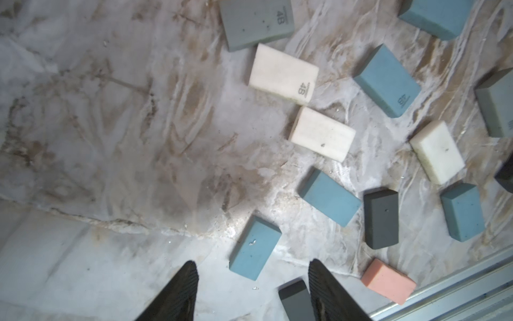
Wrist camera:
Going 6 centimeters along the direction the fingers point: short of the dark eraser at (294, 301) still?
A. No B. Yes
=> A. No
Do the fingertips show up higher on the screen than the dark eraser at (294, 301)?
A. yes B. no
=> A. yes
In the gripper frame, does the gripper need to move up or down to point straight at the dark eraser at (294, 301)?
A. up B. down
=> B. down
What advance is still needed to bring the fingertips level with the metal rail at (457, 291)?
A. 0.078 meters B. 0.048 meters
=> B. 0.048 meters
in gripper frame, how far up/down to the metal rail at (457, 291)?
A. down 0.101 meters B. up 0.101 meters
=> A. down 0.101 meters
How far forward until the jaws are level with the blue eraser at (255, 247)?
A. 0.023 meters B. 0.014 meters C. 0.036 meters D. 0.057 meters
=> C. 0.036 meters
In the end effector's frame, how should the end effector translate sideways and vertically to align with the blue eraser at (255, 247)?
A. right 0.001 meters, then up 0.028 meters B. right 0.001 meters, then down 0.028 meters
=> B. right 0.001 meters, then down 0.028 meters
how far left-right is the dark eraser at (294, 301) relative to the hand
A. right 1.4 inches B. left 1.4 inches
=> A. right 1.4 inches
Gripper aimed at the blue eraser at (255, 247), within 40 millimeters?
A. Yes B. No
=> A. Yes
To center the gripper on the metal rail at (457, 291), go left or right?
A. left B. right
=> B. right
